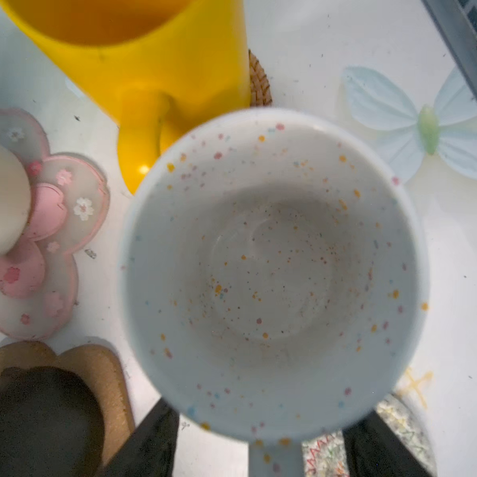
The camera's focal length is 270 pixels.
quick check: the speckled cup at (x=273, y=268) left or right of the tool tip

right

Would the hand remain short of the speckled cup at (x=273, y=268) following a 0.05 m forward move along its axis?

yes

